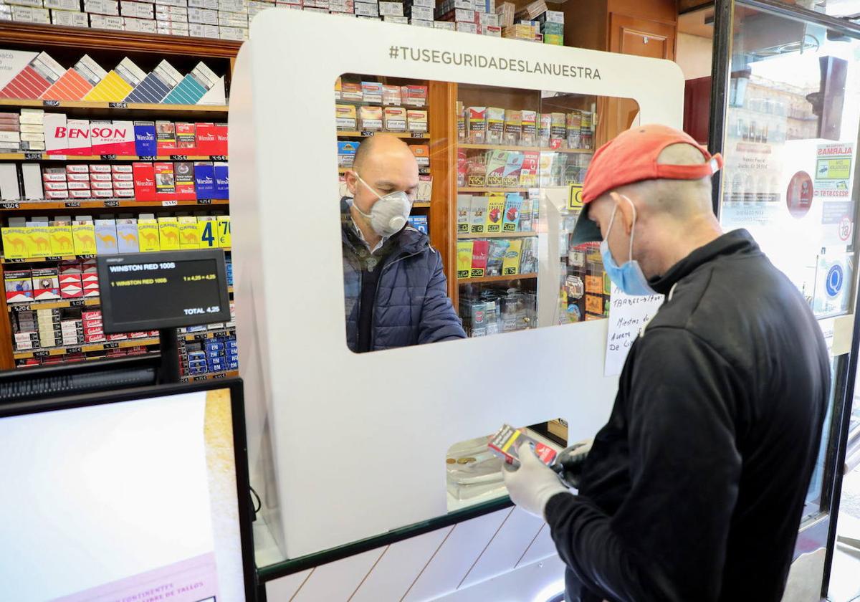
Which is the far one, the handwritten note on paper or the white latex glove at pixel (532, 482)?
the handwritten note on paper
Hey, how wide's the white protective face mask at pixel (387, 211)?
approx. 0.10 m
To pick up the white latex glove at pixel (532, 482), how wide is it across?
approx. 0.09 m
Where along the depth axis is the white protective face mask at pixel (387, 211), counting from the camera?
approx. 1.58 m
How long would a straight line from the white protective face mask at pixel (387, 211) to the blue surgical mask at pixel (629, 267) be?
approx. 0.58 m
